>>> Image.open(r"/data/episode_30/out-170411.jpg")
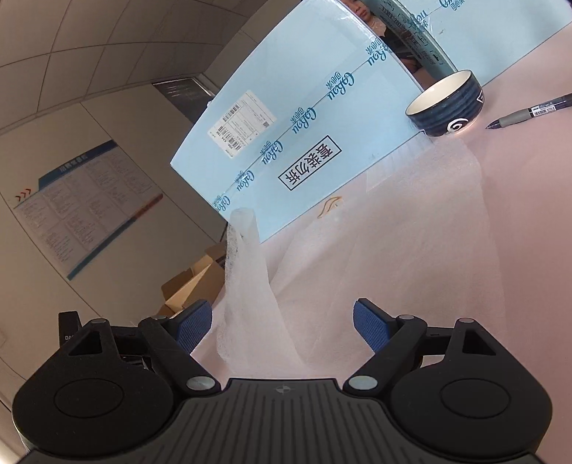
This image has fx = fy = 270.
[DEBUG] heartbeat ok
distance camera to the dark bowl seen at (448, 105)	25.1 centimetres.
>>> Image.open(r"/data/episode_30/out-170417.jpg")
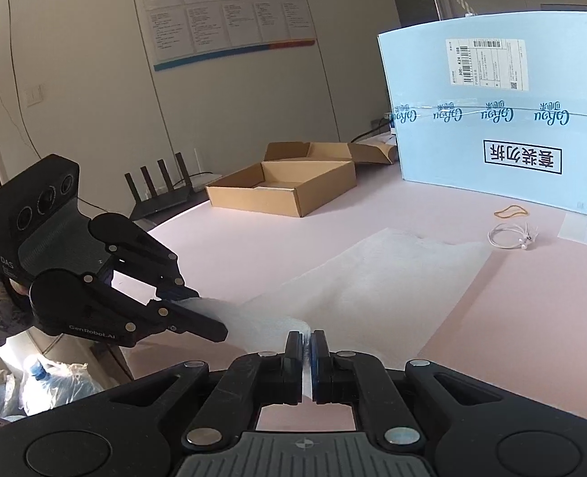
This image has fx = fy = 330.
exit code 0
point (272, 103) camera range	199.5 centimetres.
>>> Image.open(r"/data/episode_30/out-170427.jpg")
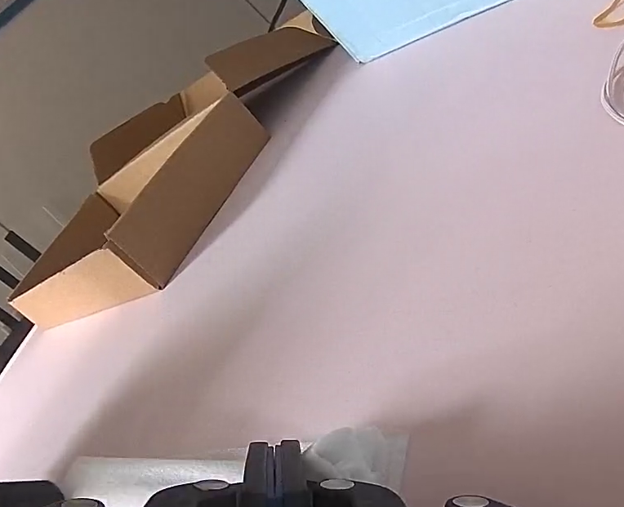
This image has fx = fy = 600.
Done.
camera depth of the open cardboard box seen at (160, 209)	40.1 centimetres.
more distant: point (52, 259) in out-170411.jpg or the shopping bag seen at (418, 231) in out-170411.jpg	Point (52, 259) in out-170411.jpg.
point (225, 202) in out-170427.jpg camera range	43.2 centimetres.
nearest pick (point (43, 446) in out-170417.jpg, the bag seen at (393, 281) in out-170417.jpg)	Point (43, 446) in out-170417.jpg.
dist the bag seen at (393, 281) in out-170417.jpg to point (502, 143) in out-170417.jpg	29.6 centimetres.
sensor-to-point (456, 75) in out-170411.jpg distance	28.7 centimetres.
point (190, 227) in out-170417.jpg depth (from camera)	63.4 centimetres.
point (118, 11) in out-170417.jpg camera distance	128.4 centimetres.
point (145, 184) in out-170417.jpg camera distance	158.4 centimetres.
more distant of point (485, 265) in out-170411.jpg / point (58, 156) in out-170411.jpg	Point (58, 156) in out-170411.jpg.
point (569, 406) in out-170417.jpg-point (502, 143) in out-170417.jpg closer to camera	Point (569, 406) in out-170417.jpg.
